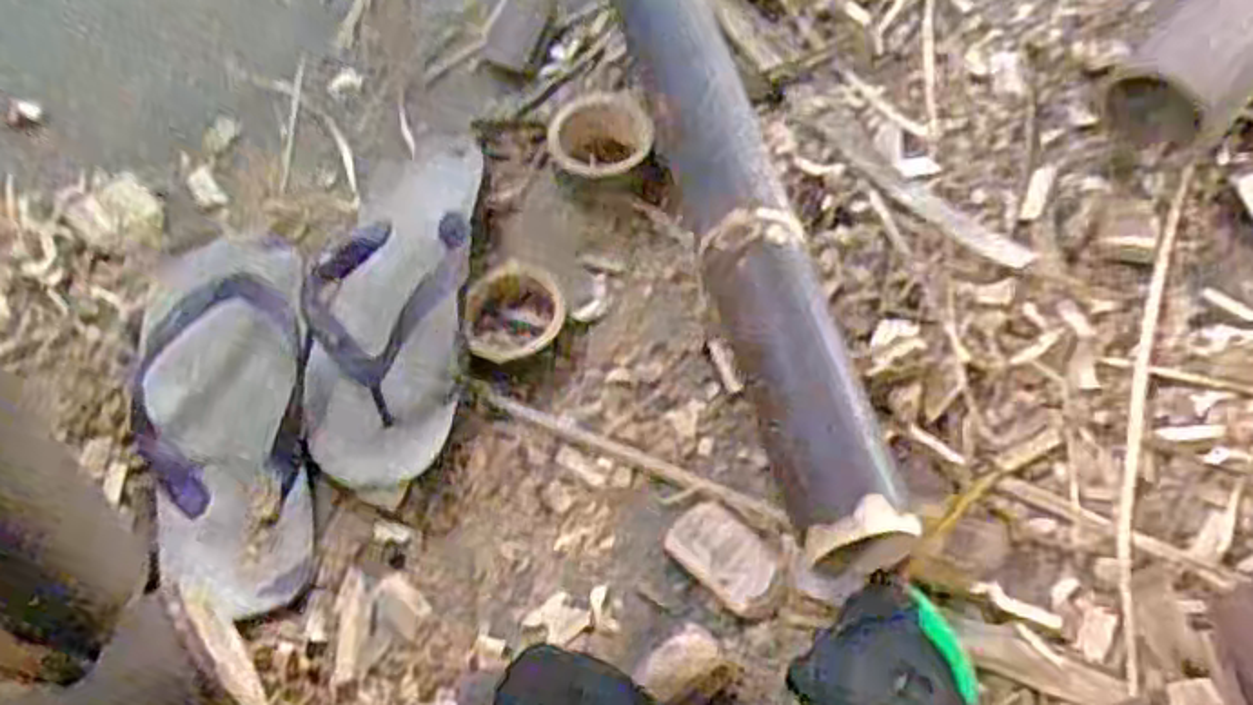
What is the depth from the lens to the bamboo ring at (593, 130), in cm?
72.7
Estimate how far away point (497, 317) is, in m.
0.65
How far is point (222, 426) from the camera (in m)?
0.61
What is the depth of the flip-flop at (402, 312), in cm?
66.3
